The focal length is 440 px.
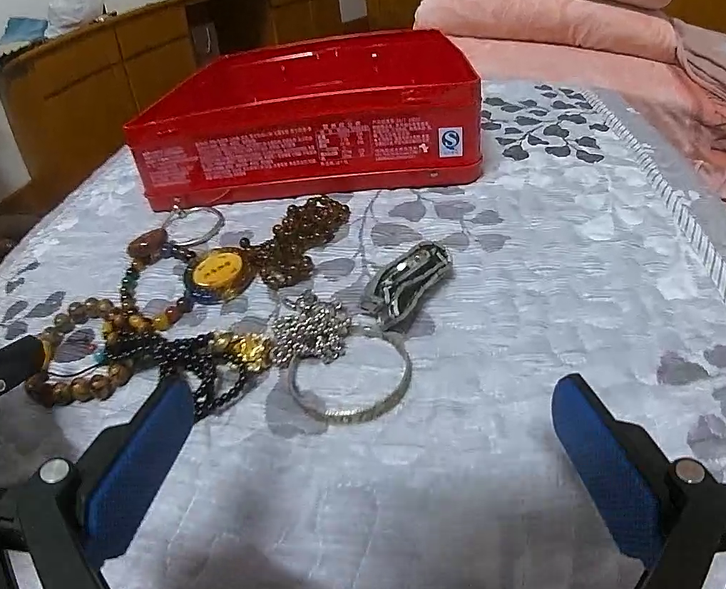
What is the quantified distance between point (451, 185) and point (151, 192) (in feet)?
0.699

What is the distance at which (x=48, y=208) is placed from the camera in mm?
1559

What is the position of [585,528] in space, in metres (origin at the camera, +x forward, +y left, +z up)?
(0.112, -0.070, -0.076)

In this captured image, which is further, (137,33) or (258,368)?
(137,33)

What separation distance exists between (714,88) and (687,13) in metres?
2.613

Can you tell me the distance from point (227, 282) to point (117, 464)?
15.1 centimetres

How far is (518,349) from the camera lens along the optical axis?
0.567 ft

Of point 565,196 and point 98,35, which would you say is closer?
point 565,196

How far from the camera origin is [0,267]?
10.84 inches

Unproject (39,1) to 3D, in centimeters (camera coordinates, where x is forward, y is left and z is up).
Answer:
(118.4, 143.6, 123.3)

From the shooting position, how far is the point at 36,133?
4.089 feet

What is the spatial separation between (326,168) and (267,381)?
151mm

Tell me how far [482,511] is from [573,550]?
34 millimetres

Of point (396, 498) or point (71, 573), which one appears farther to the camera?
point (396, 498)

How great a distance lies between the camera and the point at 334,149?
0.865 ft

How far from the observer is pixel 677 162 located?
0.274 meters

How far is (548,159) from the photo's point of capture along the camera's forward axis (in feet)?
0.955

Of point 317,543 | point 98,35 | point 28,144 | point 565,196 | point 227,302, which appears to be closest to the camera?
point 317,543

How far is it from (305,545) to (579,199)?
243 millimetres

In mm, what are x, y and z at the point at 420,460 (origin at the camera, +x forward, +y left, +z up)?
(143, -19, -58)

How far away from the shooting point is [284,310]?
0.208 m

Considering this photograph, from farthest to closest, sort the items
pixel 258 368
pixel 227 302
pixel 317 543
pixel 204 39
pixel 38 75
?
pixel 204 39
pixel 38 75
pixel 227 302
pixel 258 368
pixel 317 543

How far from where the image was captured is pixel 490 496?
129mm
